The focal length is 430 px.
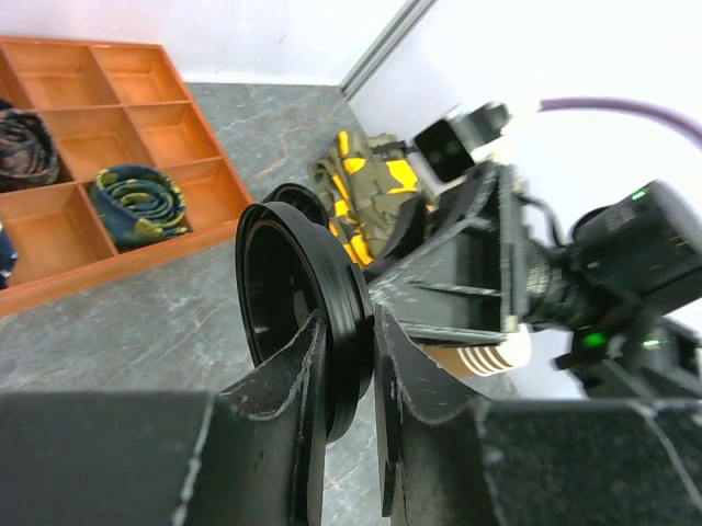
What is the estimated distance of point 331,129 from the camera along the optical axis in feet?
2.515

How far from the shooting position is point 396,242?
27.2cm

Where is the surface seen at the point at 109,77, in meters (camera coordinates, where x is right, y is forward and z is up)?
(-0.280, 0.480, 0.212)

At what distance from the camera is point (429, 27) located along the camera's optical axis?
2.412 ft

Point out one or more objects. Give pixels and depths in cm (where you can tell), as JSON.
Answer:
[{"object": "black lid", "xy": [296, 297], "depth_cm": 17.8}, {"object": "orange compartment tray", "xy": [98, 164]}]

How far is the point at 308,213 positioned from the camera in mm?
578

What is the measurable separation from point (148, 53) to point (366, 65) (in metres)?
0.411

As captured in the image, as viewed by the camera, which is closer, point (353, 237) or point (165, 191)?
point (165, 191)

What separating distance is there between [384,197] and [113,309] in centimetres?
42.9

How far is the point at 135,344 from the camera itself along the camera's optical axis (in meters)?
0.424

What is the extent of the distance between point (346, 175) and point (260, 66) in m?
0.224

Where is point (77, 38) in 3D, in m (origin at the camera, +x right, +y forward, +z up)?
(-0.316, 0.479, 0.254)

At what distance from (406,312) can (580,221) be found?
15.3cm

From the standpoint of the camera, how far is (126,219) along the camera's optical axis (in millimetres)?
413

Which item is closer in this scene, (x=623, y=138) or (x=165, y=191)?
(x=165, y=191)

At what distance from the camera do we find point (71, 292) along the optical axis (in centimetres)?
40.4

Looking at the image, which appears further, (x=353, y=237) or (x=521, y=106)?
(x=353, y=237)

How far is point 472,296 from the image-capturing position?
226mm
